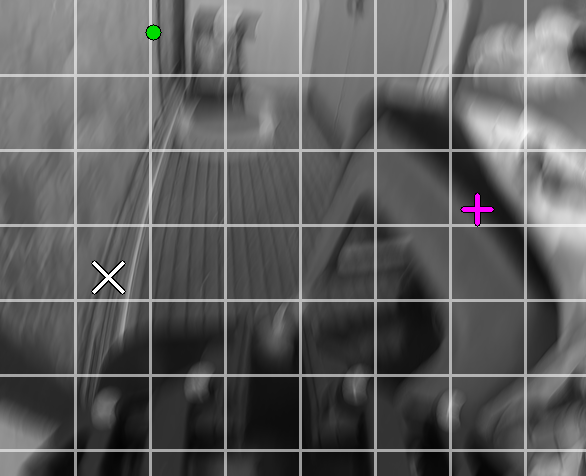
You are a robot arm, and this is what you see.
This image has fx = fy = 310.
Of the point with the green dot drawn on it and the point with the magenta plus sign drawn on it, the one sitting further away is the point with the green dot drawn on it.
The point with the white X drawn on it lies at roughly 45.5 cm from the camera.
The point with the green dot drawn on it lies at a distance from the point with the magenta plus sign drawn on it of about 88.2 cm.
